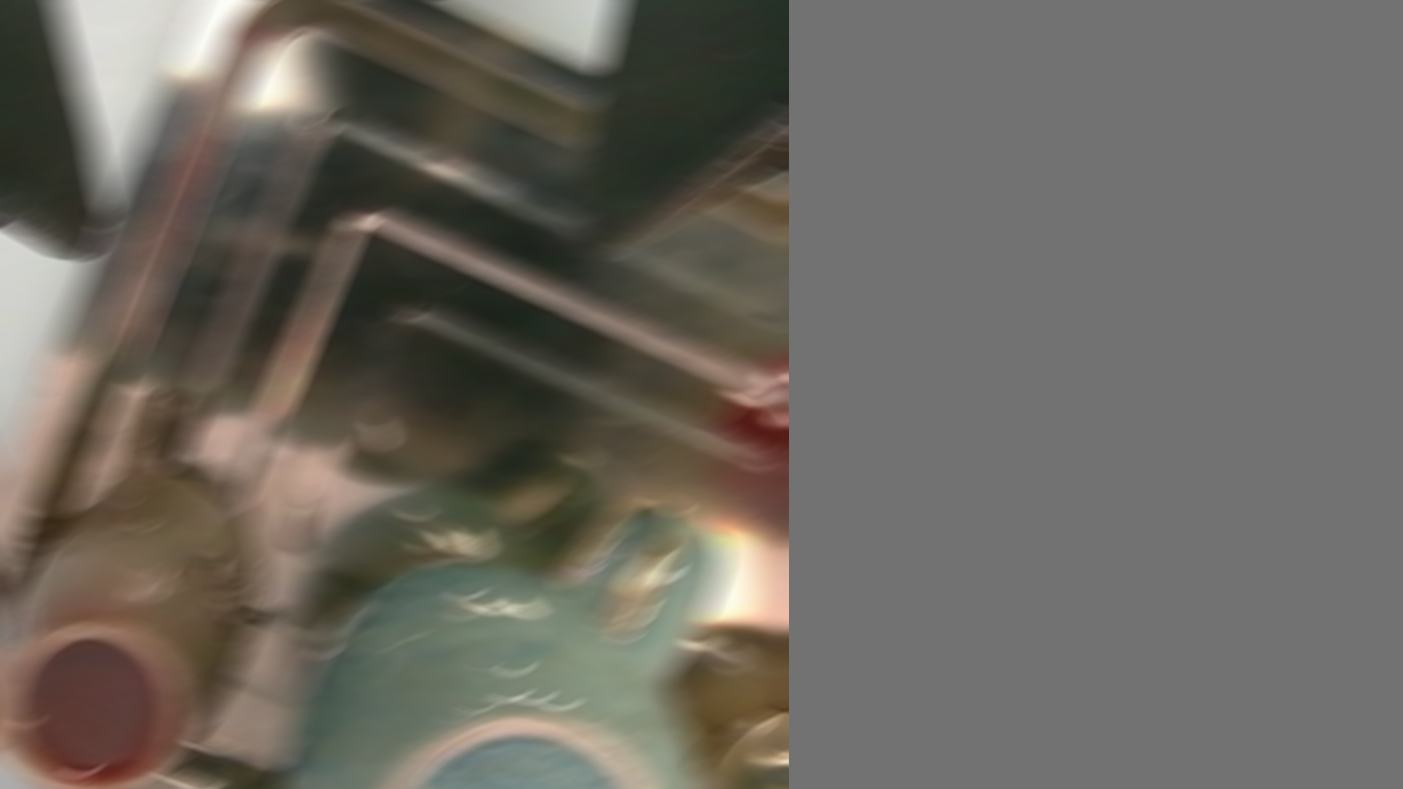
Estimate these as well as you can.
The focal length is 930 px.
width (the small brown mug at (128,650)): 6cm
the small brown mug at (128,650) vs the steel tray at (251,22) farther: the steel tray
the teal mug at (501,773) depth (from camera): 21cm
